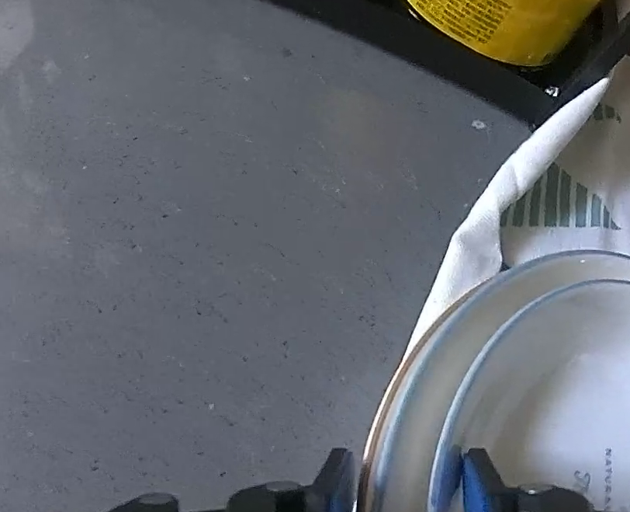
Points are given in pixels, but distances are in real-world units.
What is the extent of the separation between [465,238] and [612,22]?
0.468 ft

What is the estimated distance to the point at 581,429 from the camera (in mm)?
186

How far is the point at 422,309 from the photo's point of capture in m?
0.226

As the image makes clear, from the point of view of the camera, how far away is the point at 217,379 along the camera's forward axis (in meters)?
0.196

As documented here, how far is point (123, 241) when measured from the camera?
0.687 feet

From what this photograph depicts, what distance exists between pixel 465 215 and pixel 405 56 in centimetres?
9.3

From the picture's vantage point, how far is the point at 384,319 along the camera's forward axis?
0.722 ft

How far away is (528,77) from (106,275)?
0.220 metres

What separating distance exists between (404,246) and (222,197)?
77mm

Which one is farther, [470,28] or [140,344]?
[470,28]

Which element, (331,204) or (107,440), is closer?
(107,440)

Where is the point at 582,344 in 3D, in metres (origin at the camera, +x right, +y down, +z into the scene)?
(0.096, 0.031, 0.191)

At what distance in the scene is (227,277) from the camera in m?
0.213

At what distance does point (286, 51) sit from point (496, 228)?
131mm

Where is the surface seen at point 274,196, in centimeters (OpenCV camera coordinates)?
(-1.7, -2.4, 23.2)

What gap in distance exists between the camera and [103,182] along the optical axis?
21.7 centimetres

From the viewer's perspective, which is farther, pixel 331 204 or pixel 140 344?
pixel 331 204

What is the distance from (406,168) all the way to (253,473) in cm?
14.6

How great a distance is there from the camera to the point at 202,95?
24.6cm

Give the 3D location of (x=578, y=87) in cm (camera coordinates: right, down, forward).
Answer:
(12.6, -8.7, 25.7)

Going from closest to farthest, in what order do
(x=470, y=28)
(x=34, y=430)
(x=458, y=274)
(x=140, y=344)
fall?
(x=34, y=430) → (x=140, y=344) → (x=458, y=274) → (x=470, y=28)

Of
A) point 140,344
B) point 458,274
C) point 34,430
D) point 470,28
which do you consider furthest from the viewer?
point 470,28

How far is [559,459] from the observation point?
180mm
